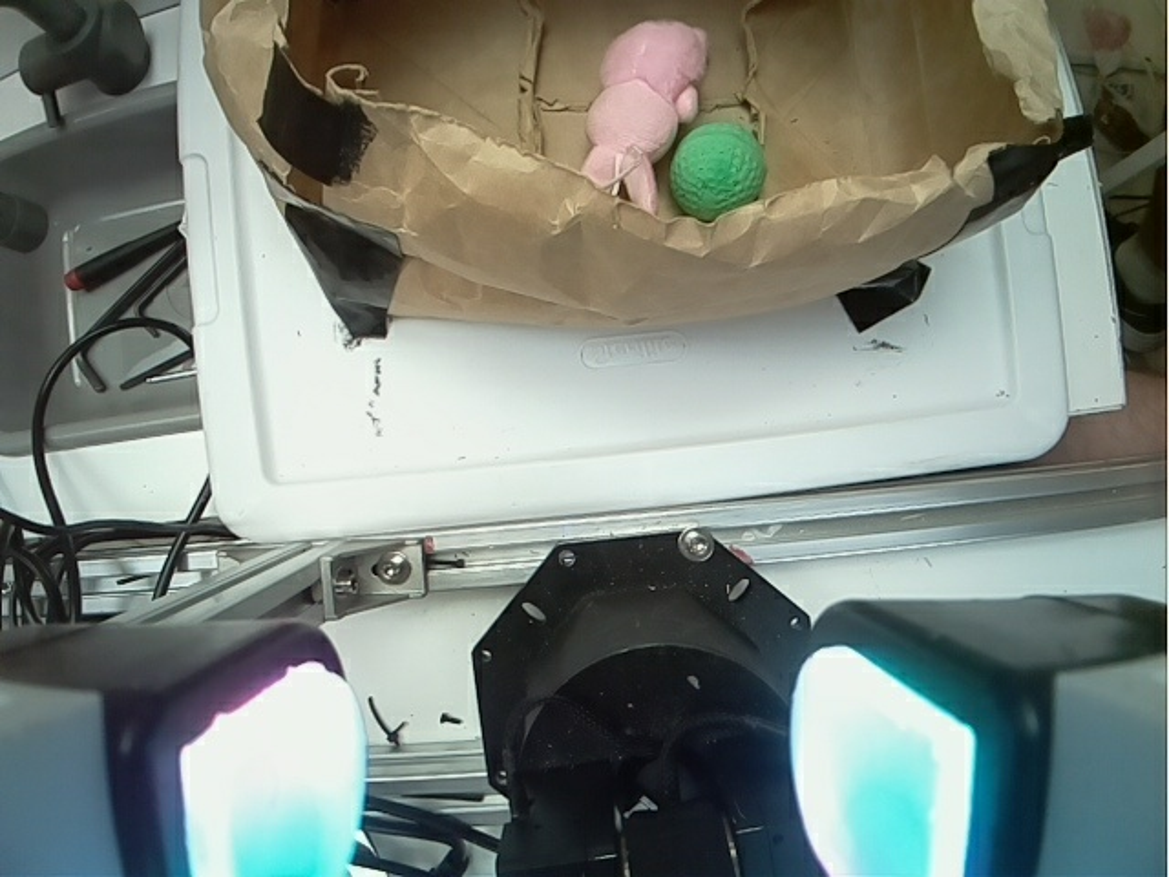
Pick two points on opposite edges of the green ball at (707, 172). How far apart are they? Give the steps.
Physical size ≈ 3.9 cm
Opposite edges: (671, 172), (764, 172)
Size in pixels = 764 - 671 = 93 px
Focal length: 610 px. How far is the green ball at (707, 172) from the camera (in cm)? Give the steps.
Depth = focal length × physical size / size in pixels = 610 × 3.9 / 93 = 25.6 cm
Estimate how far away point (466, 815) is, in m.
0.315
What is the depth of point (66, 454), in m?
0.336
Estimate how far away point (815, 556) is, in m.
0.287
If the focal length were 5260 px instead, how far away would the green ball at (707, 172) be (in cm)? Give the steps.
Depth = focal length × physical size / size in pixels = 5260 × 3.9 / 93 = 220.6 cm
